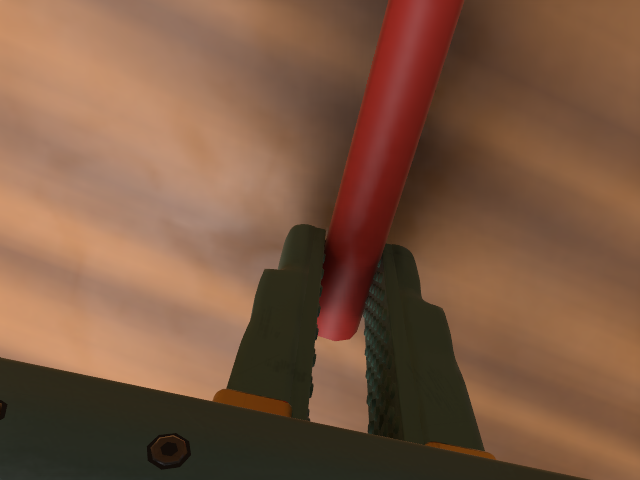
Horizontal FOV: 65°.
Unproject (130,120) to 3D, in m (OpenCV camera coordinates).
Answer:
(-0.057, -0.036, 0.152)

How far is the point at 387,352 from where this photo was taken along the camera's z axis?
10.8 cm

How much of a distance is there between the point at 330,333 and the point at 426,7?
87mm

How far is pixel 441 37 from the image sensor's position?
10.9 centimetres

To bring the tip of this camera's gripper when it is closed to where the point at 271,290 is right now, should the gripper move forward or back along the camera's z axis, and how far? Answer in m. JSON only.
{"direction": "back", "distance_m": 0.041}

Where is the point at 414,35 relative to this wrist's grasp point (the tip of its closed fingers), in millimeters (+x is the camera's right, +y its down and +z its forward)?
(13, -51, -45)

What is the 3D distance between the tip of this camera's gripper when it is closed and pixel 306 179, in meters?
0.03

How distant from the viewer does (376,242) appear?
13.2cm

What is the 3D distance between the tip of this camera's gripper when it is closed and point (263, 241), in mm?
32

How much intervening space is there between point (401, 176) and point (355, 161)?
0.01 m

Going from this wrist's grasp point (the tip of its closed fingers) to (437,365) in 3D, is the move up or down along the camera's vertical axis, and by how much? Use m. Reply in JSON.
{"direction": "down", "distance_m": 0.018}

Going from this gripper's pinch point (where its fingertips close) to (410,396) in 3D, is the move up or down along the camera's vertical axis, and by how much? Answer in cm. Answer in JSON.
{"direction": "down", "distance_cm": 2.2}

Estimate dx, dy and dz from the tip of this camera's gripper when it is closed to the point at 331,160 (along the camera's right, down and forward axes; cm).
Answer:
(-0.4, -3.1, 0.2)

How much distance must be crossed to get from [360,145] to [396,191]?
1.5 cm

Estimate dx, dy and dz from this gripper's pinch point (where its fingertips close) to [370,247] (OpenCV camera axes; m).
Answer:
(0.006, -0.005, -0.020)

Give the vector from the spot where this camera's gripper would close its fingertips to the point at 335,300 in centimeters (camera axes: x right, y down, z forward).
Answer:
(-0.3, 1.0, -1.2)

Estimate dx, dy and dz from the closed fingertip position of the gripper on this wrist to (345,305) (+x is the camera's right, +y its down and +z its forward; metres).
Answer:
(-0.001, 0.011, -0.012)

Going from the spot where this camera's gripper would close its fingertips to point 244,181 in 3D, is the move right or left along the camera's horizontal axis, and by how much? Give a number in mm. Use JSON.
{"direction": "left", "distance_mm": 31}

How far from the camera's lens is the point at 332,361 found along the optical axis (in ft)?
0.63

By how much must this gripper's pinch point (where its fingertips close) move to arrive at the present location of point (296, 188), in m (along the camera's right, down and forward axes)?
(-0.015, -0.023, 0.007)
